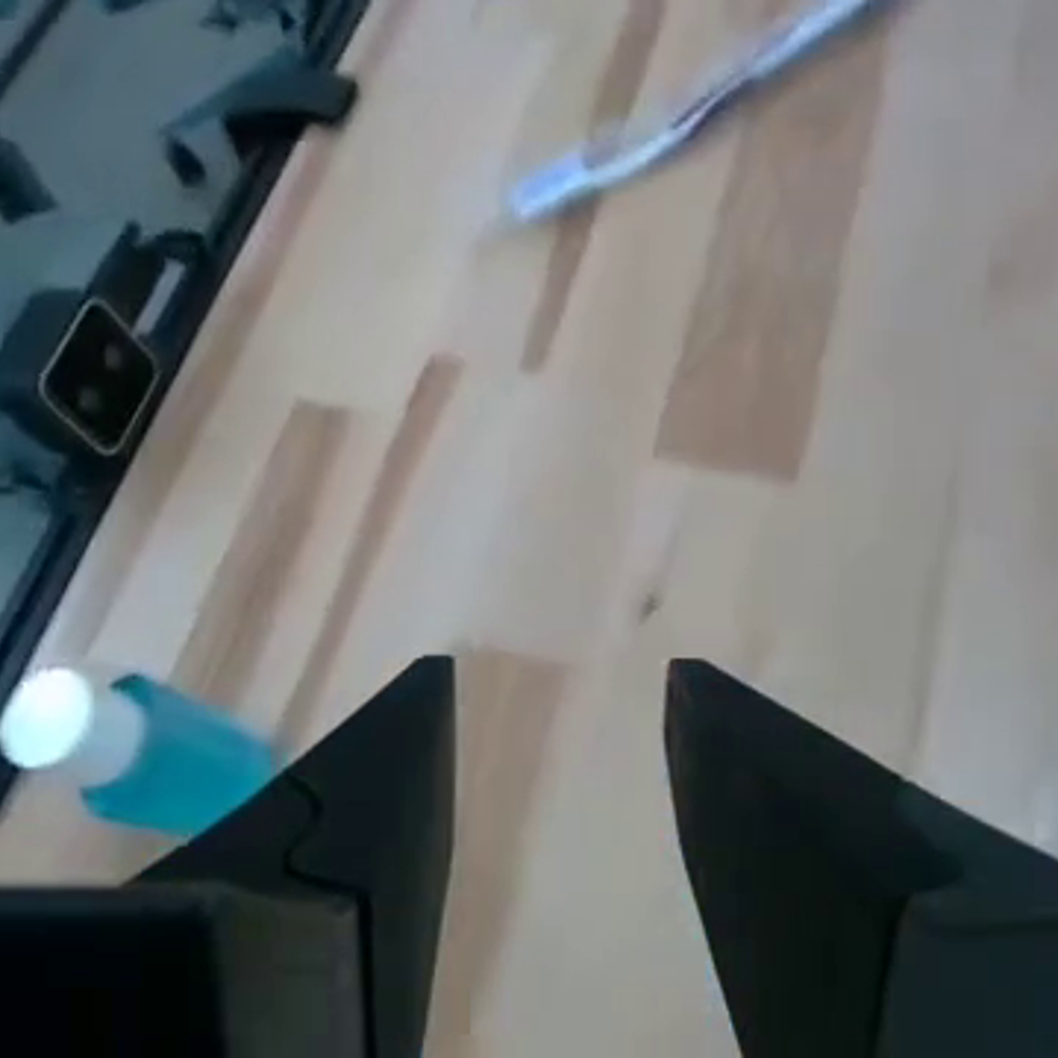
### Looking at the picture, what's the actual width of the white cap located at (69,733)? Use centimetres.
2.1 centimetres

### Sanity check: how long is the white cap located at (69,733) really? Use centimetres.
3.0 centimetres

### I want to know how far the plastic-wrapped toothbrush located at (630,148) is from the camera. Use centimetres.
36.0 centimetres

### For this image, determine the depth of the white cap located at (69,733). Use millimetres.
208 millimetres

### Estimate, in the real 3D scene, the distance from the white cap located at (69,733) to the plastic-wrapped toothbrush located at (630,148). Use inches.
11.2 inches

